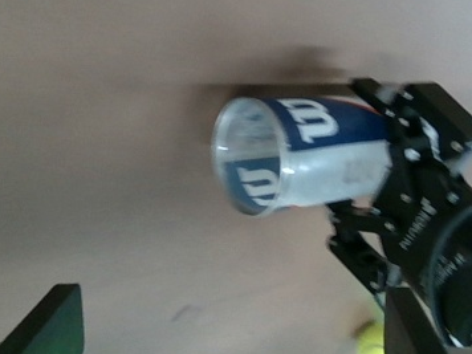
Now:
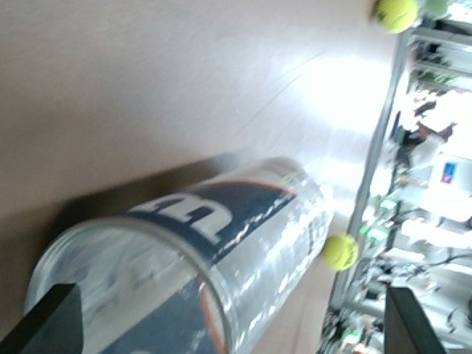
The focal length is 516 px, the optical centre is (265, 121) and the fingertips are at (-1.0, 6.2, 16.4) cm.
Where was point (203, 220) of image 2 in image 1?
[310, 126]
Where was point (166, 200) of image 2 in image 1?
[303, 103]
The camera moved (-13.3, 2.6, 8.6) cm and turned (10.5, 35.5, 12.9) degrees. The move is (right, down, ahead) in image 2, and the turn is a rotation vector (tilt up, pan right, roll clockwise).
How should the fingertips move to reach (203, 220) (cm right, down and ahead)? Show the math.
In image 1: (310, 126)
Lens distortion: small
With the camera's turn undone = (310, 126) rotated by (-10.5, -35.5, -12.9) degrees = (-27, 262)
Parallax in x = -27 − 203 = -230 px
Pixels from centre = -27 − 265 = -292 px
Depth = (focal length × move right − pixels from centre × move ahead) / parallax = (516 × (-13.3) − (-292) × 8.6) / (-230) = (-6862.8 − (-2511.2)) / (-230) = -4351.6 / (-230) = 18.9 cm
Right of the camera = (x − centre x) × depth / focal length = (203 − 265) × 18.9 / 516 = -2.3 cm
Down from the camera = (y − centre y) × depth / focal length = (220 − 121) × 18.9 / 516 = 3.6 cm
Offset = (right, down, depth) − fingertips = (-2.3, 3.6, 18.9) − (-1.0, 6.2, 16.4) = (-1.3, -2.6, 2.5) cm
Between the fingers? no
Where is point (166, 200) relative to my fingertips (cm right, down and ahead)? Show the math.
In image 1: (303, 103)
Lens distortion: small
With the camera's turn undone = (303, 103) rotated by (-10.5, -35.5, -12.9) degrees = (-42, 238)
Parallax in x = -42 − 166 = -208 px
Pixels from centre = -42 − 265 = -307 px
Depth = (focal length × move right − pixels from centre × move ahead) / parallax = (516 × (-13.3) − (-307) × 8.6) / (-208) = (-6862.8 − (-2640.2)) / (-208) = -4222.6 / (-208) = 20.3 cm
Right of the camera = (x − centre x) × depth / focal length = (166 − 265) × 20.3 / 516 = -3.9 cm
Down from the camera = (y − centre y) × depth / focal length = (200 − 121) × 20.3 / 516 = 3.1 cm
Offset = (right, down, depth) − fingertips = (-3.9, 3.1, 20.3) − (-1.0, 6.2, 16.4) = (-2.9, -3.1, 3.9) cm
Between the fingers? no
